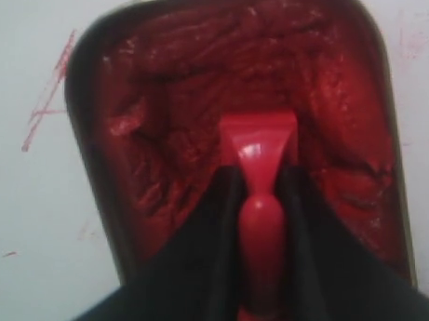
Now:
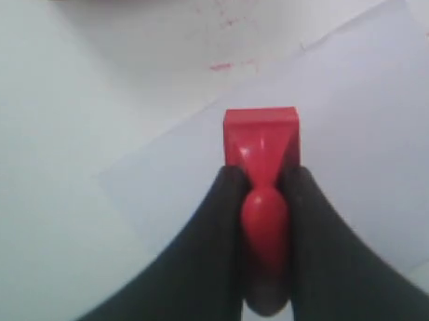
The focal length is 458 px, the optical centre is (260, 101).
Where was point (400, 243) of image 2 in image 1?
out of view
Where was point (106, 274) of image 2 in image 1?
out of view
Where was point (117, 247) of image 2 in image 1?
out of view
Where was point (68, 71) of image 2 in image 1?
out of view
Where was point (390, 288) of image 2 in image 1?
on the gripper
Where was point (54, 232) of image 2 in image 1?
out of view
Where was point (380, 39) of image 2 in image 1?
out of view
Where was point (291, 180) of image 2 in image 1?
on the gripper
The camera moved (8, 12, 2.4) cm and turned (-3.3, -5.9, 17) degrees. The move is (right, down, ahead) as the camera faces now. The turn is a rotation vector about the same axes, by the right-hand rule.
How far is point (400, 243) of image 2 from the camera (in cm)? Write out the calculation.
Match in image 1: out of view, so can't triangulate
Depth by eye ~ 19.2 cm
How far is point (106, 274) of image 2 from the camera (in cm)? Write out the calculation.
Match in image 1: out of view, so can't triangulate
Depth by eye ~ 19.9 cm
